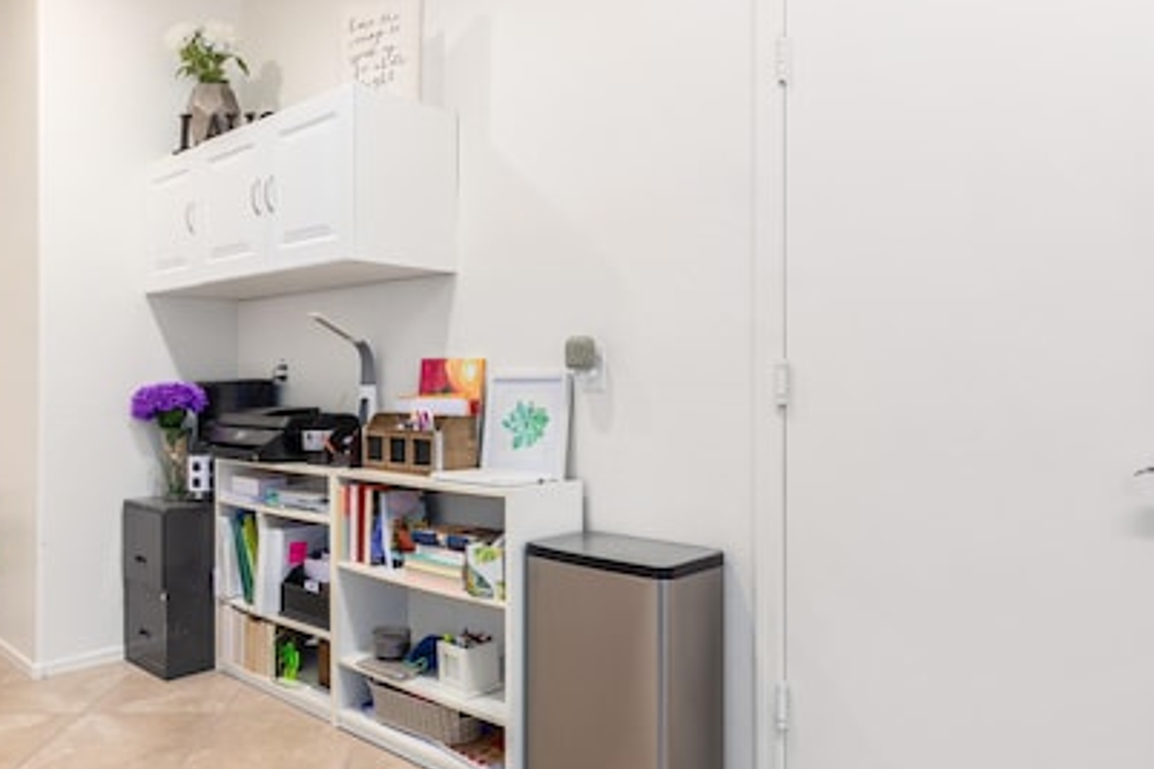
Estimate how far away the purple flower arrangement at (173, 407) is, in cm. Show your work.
Opposite edges: (129, 404), (207, 404)
True size: about 31.1 cm
Size in the image = 207 - 129 = 78 px
Focal length: about 880 px
Depth = focal length * true size / size in the image = 880 * 31.1 / 78 = 350.9 cm
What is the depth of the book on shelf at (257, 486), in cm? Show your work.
Opposite edges: (227, 484), (287, 486)
True size: about 22.5 cm
Size in the image = sqrt((287 - 227)^2 + (486 - 484)^2) = 60 px
Depth = focal length * true size / size in the image = 880 * 22.5 / 60 = 330.0 cm
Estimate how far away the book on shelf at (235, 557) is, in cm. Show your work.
Opposite edges: (238, 509), (238, 599)
True size: about 34.0 cm
Size in the image = 599 - 509 = 90 px
Depth = focal length * true size / size in the image = 880 * 34.0 / 90 = 332.4 cm
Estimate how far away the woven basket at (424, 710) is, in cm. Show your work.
Opposite edges: (368, 688), (481, 731)
True size: about 35.0 cm
Size in the image = sqrt((481 - 368)^2 + (731 - 688)^2) = 121 px
Depth = focal length * true size / size in the image = 880 * 35.0 / 121 = 254.5 cm
